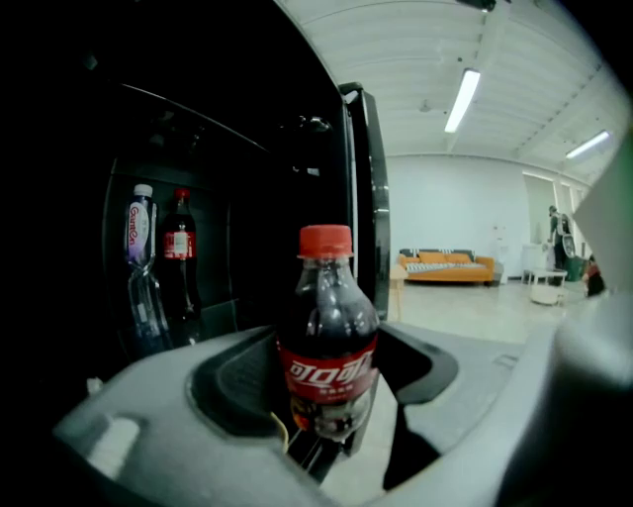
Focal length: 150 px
Please determine how far apart the soda bottle at x=328, y=332 and the point at x=446, y=260 are. A rough figure will do.
=> 3.2 m
Work out how far the point at x=449, y=282 is from the camera's viewpoint. A rough figure will do.
=> 2.3 m
please estimate depth for the point at x=420, y=186
A rough figure will do.
=> 2.6 m
What's the camera's distance to the point at x=446, y=276? A rough figure will do.
=> 2.0 m
Is the soda bottle at x=328, y=332 at a shallower depth than the point at x=409, y=171? (yes/no)
=> yes
